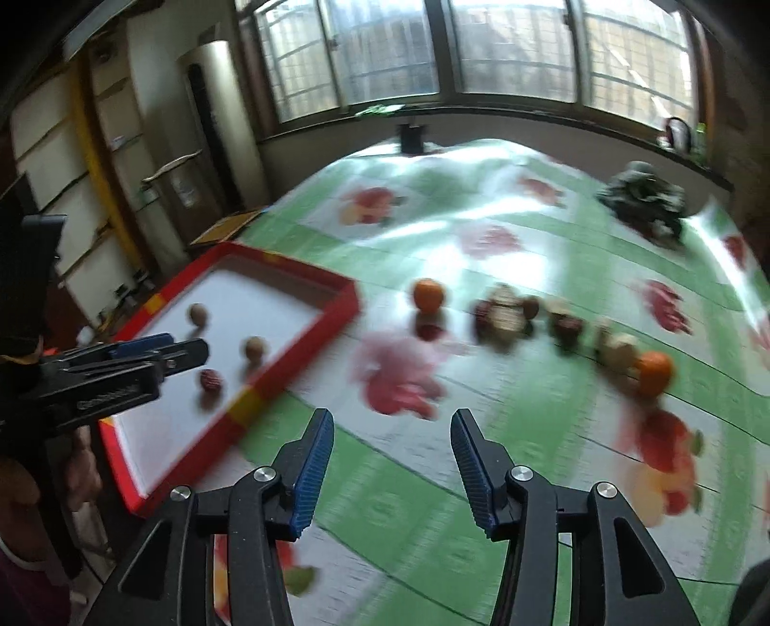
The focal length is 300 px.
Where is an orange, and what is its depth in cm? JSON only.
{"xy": [429, 292], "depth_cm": 23.4}
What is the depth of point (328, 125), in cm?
133.7
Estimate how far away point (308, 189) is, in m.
0.438
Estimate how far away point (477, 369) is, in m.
0.204
